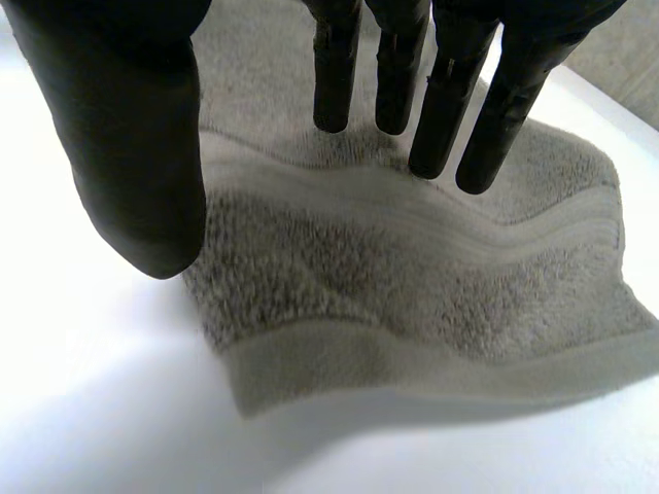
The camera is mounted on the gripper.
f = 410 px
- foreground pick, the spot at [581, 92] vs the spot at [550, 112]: spot at [550, 112]
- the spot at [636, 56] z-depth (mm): 601
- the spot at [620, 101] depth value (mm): 625
